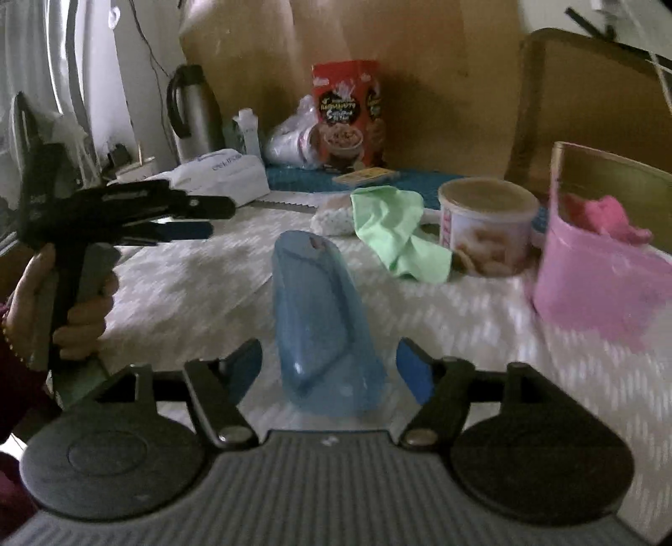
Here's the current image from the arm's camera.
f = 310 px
- Euclidean the steel flask @ (194, 114)–the small yellow packet @ (369, 176): 16.1 in.
- lens-to-light green cloth @ (395, 231) distance: 10.0 in.
- camera range to the red cereal box @ (349, 114): 16.5 in.
- measured distance the spot at pixel (417, 153) to the translucent blue plastic case @ (322, 318): 17.8 in.
